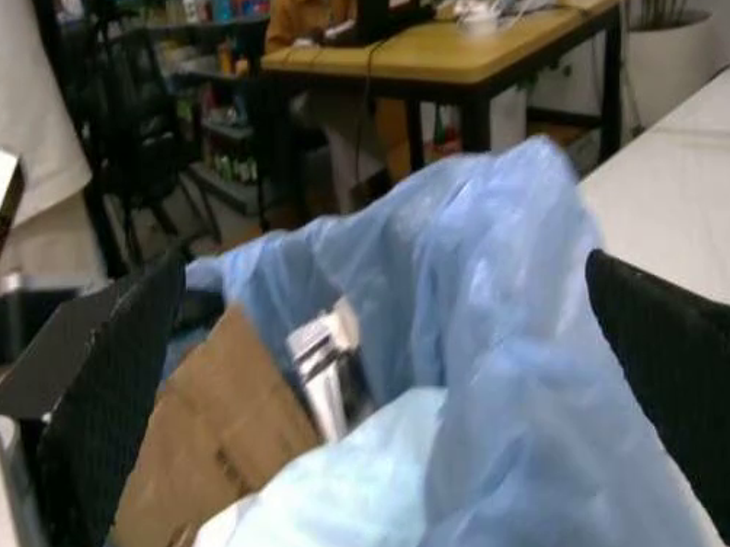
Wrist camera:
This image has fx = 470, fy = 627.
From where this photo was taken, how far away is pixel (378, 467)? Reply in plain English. The depth of pixel (378, 467) is 22.6 cm.
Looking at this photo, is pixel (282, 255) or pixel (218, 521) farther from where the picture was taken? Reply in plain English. Measured from the camera, the farther of pixel (282, 255) and pixel (218, 521) is pixel (282, 255).
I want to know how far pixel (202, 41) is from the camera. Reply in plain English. Seen from the camera, pixel (202, 41) lies at a depth of 308.7 cm.
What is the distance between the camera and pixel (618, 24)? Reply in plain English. The z-distance from the camera to pixel (618, 24) is 143.1 cm.
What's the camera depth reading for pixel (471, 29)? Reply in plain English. The distance from the camera to pixel (471, 29) is 130.2 cm.
